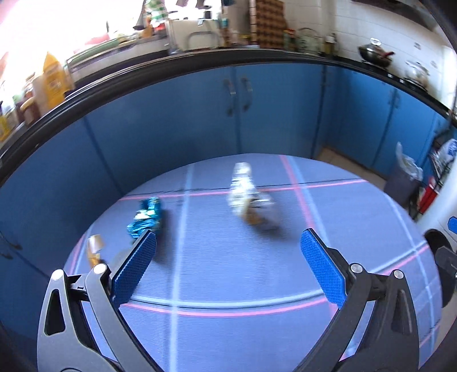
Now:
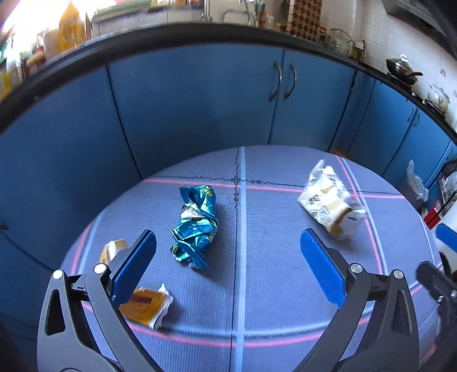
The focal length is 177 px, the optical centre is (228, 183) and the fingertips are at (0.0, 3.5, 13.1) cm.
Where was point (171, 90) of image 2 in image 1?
[138, 123]
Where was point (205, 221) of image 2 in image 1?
[150, 220]
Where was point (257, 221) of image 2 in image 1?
[194, 219]
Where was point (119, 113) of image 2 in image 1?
[101, 146]
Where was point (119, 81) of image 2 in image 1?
[99, 122]
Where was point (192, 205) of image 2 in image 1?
[143, 210]
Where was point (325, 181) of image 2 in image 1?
[246, 181]
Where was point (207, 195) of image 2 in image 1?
[154, 203]
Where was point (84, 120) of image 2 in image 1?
[75, 154]
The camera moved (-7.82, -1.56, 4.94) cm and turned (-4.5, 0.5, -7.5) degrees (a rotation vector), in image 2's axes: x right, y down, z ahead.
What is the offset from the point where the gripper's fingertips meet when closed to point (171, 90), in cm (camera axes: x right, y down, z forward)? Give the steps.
In image 1: (138, 123)
Lens distortion: too large to triangulate
Depth ~ 24.1 cm
Right of the camera ~ -9.0 cm
Down from the camera ~ -14.7 cm
Offset = (right, down, depth) - fingertips = (-9.0, -14.7, 24.1) - (0.0, 3.5, 13.1) = (-9.0, -18.2, 11.0) cm
Between the fingers? no
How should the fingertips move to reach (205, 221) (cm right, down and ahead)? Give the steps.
In image 1: (150, 220)
Lens distortion: too large to triangulate
Depth ~ 13.7 cm
Right of the camera = (x - centre x) * depth / focal length = (205 - 228) * 13.7 / 177 = -1.8 cm
Down from the camera = (y - centre y) * depth / focal length = (221 - 183) * 13.7 / 177 = 2.9 cm
Offset = (right, down, depth) - fingertips = (-1.8, 2.9, 13.7) - (0.0, 3.5, 13.1) = (-1.8, -0.6, 0.6) cm
Between the fingers? maybe
